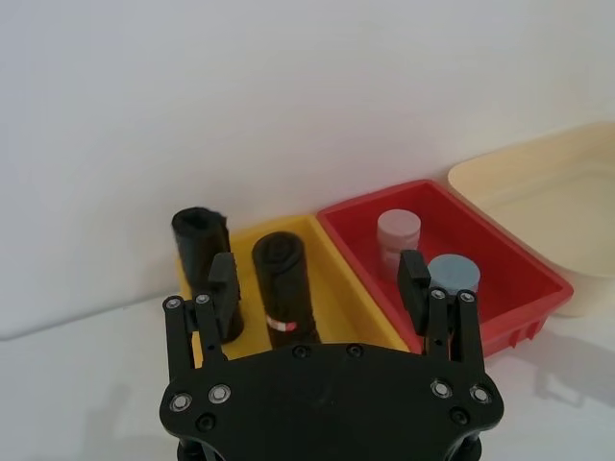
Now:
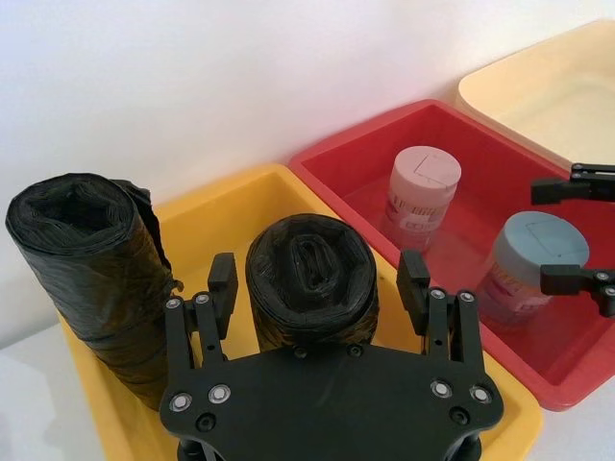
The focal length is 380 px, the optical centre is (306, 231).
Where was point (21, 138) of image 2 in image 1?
[178, 191]
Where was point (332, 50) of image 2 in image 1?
[345, 150]
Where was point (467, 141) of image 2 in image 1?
[447, 210]
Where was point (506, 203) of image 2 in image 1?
[470, 255]
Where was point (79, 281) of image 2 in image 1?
[193, 249]
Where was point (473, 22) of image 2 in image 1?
[459, 129]
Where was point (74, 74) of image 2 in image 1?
[205, 164]
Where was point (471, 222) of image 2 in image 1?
hidden
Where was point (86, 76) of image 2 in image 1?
[210, 164]
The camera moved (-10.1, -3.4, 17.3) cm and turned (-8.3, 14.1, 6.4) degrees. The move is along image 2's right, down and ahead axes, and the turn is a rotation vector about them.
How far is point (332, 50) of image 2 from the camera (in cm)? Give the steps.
Same point in image 1: (345, 150)
Lens distortion: small
Without the rotation = (345, 150) rotated by (8.3, -14.1, -6.4) degrees = (238, 90)
Disparity in x = 238 − 332 = -94 px
Pixels from centre = 238 − 306 = -68 px
Depth = (focal length × move right − pixels from centre × move ahead) / disparity = (380 × (-10.1) − (-68) × 17.3) / (-94) = (-3838 − (-1176.4)) / (-94) = -2661.6 / (-94) = 28.3 cm
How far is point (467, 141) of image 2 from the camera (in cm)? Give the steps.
Same point in image 1: (447, 210)
Lens distortion: small
Without the rotation = (447, 210) rotated by (8.3, -14.1, -6.4) degrees = (343, 147)
Disparity in x = 343 − 467 = -124 px
Pixels from centre = 343 − 306 = 37 px
Depth = (focal length × move right − pixels from centre × move ahead) / disparity = (380 × (-10.1) − 37 × 17.3) / (-124) = (-3838 − 640.1) / (-124) = -4478.1 / (-124) = 36.1 cm
